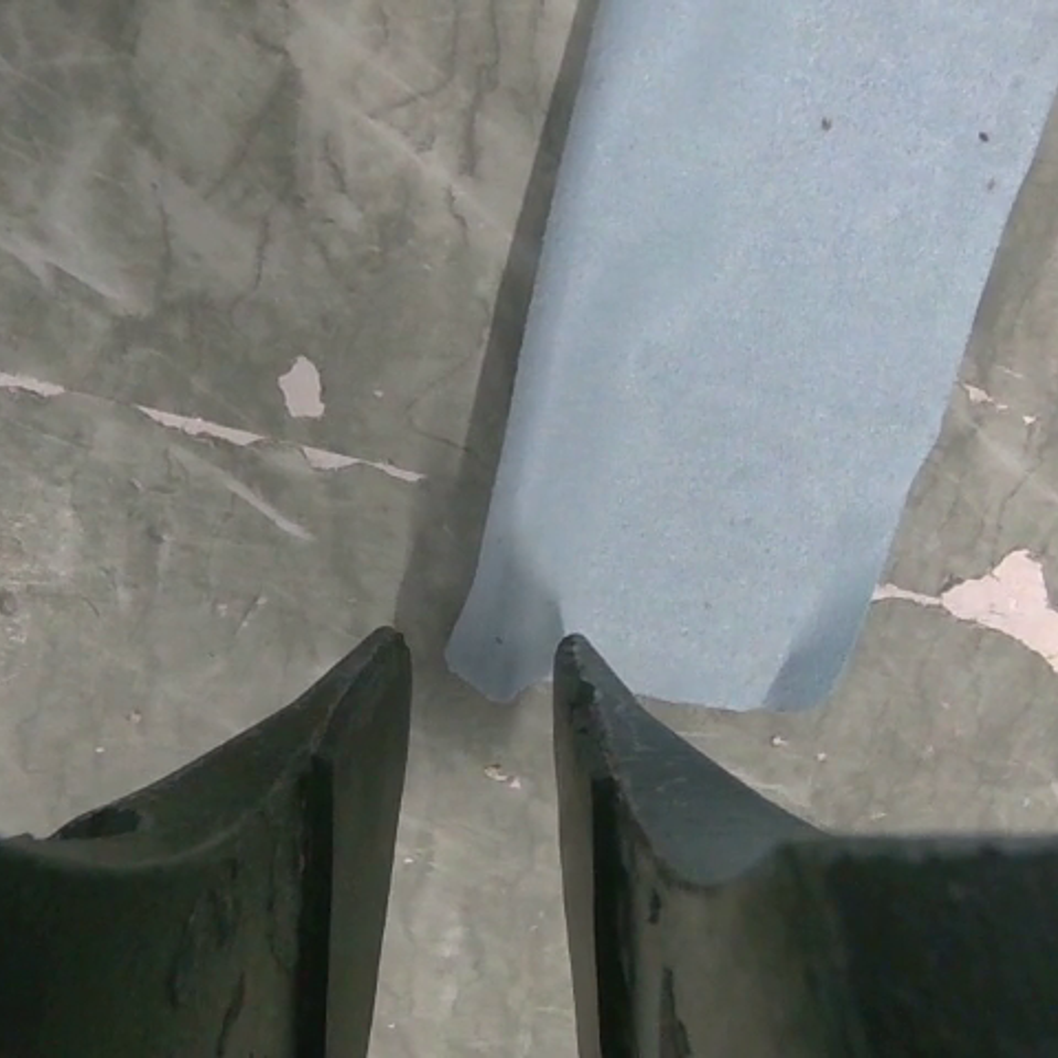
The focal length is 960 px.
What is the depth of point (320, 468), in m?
0.14
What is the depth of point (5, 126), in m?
0.12
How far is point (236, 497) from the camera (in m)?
0.14
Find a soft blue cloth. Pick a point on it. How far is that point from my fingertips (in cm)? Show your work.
Where the fingertips would meet: pixel (478, 647), depth ≈ 14.9 cm
Soft blue cloth: pixel (803, 142), depth ≈ 13.6 cm
Ahead = object depth − fingertip depth = 13.6 − 14.9 = -1.3 cm
Right of the fingertips ≈ 4.7 cm
Down from the fingertips ≈ -7.4 cm
Total distance = √(ahead² + right² + down²) = √((-1.3)² + 4.7² + (-7.4)²) = 8.9 cm
